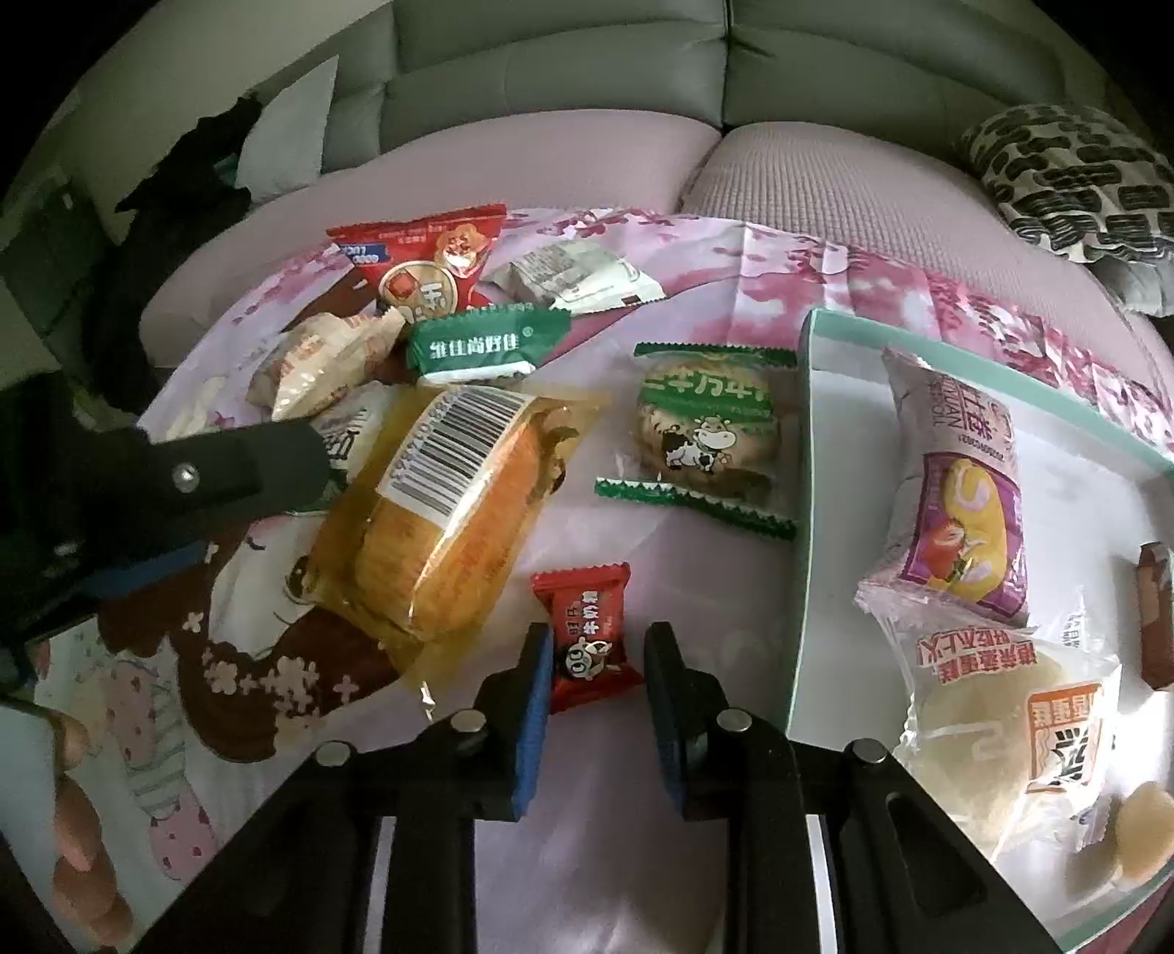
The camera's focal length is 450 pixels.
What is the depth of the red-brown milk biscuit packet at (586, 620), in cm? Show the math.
Physical size ≈ 3.7 cm
Opposite edges: (579, 569), (599, 698)
Apparent size = √((599 - 579)² + (698 - 569)²) = 131 px
Distance = focal length × physical size / apparent size = 450 × 3.7 / 131 = 12.7 cm
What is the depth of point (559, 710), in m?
0.117
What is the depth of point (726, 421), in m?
0.139
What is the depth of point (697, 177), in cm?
41.3
